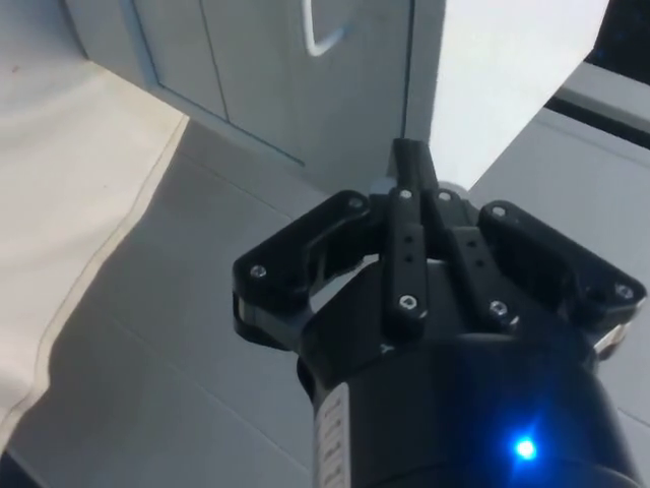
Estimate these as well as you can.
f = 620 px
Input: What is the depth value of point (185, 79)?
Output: ~45.6 cm
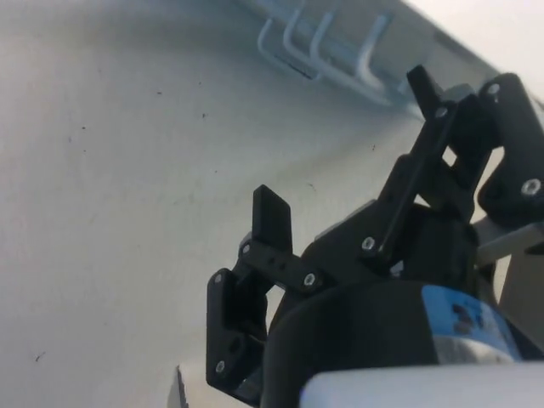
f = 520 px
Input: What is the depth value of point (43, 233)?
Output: ~52.6 cm
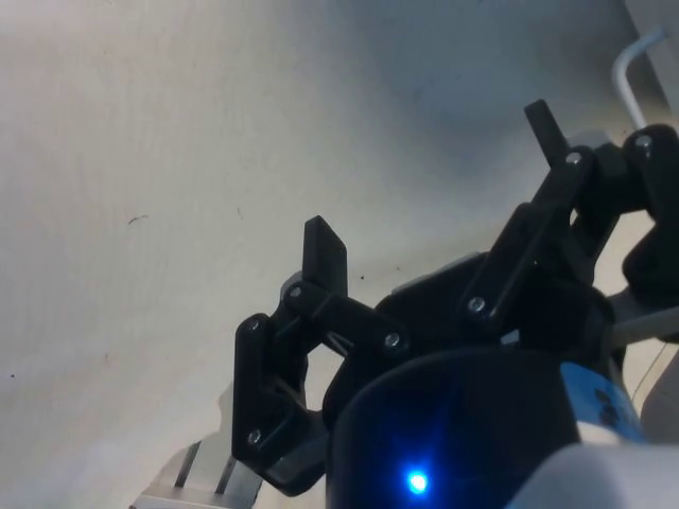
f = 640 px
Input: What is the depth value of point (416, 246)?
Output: ~58.2 cm
